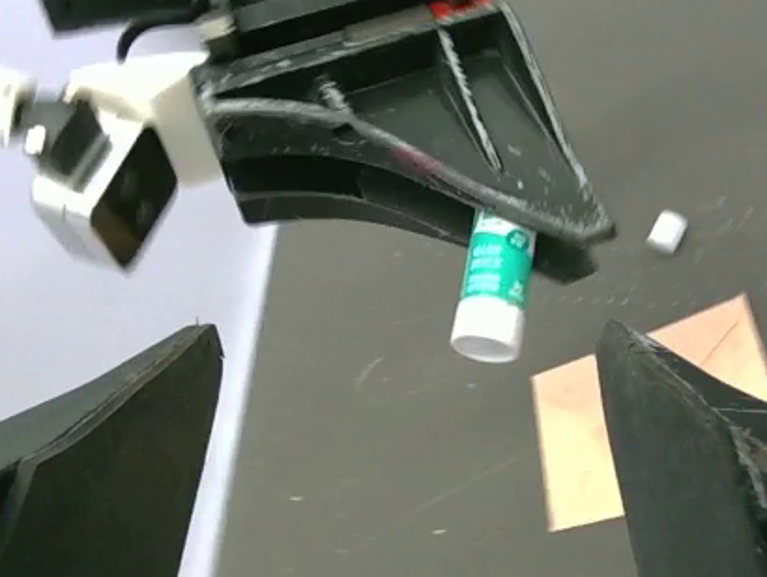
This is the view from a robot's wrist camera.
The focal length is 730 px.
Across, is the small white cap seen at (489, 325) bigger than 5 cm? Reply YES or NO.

NO.

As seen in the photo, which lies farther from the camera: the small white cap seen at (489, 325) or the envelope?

envelope

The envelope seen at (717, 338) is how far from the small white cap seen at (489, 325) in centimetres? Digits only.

31.2

